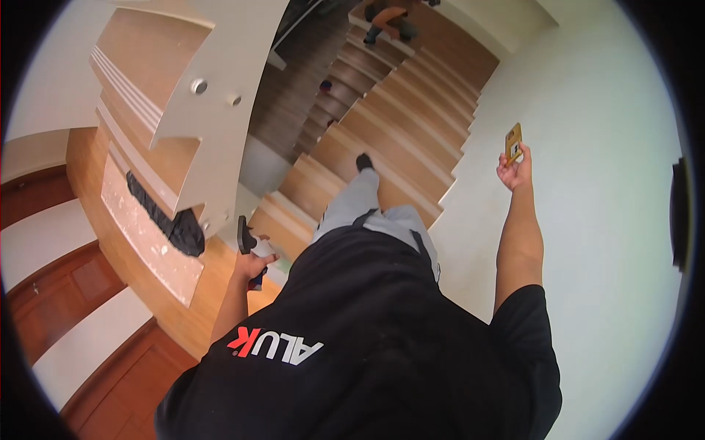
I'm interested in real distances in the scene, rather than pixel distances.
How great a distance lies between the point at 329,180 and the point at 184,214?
78.6 centimetres

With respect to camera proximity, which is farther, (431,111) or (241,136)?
(431,111)

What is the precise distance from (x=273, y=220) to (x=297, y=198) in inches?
8.20

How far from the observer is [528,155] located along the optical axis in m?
0.413

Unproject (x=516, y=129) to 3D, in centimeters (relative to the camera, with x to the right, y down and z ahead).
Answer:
(52.9, -26.4, 50.2)

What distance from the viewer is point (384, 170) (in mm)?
1371

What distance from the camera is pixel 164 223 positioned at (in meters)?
0.745

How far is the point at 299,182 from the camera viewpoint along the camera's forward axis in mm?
1230

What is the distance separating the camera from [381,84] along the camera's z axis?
162.3cm

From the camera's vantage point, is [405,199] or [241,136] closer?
[241,136]

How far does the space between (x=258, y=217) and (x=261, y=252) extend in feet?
1.799

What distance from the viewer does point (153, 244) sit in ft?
3.436

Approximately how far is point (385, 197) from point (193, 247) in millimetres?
1070

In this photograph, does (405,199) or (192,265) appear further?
(405,199)

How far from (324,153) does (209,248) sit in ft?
2.819

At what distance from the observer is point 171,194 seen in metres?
0.538

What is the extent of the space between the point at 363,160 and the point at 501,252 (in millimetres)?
1090

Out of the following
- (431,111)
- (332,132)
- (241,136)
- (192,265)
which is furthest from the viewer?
(431,111)

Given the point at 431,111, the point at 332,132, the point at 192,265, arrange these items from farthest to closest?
the point at 431,111
the point at 332,132
the point at 192,265

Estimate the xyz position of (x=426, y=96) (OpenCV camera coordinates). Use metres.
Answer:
(0.770, -1.112, 1.793)

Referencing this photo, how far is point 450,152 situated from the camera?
1645 millimetres

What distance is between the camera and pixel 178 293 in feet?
3.727

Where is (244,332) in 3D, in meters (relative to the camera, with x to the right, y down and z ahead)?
(-0.104, 0.122, 0.198)
